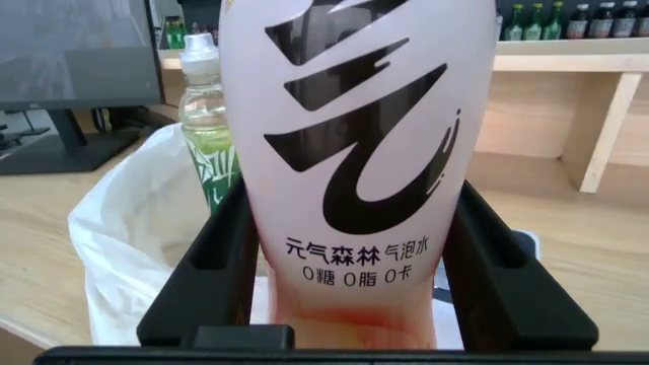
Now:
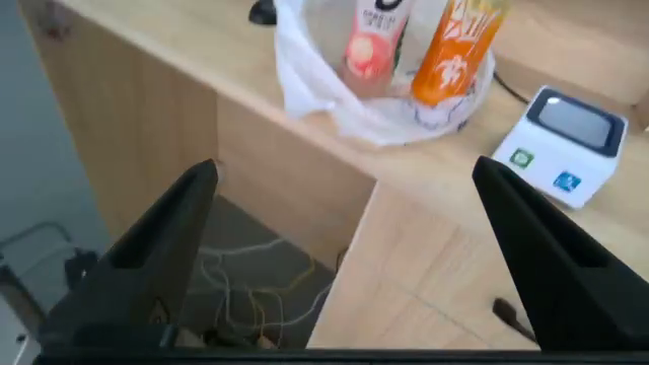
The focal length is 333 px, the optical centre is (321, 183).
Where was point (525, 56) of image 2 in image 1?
hidden
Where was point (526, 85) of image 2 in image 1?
hidden
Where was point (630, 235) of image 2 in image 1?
out of view
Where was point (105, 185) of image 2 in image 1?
out of view
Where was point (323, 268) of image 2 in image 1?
out of view
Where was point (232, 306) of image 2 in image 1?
out of view
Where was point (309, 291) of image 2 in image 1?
out of view
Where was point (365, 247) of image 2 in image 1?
out of view
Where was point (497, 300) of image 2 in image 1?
out of view
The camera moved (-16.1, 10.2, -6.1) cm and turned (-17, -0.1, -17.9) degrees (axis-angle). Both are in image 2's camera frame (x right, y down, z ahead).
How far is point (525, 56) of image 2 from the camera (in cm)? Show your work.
Match in image 1: hidden, so can't triangulate
Depth: about 58.0 cm
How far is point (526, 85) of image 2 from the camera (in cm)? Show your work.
Match in image 1: hidden, so can't triangulate
Depth: about 49.9 cm
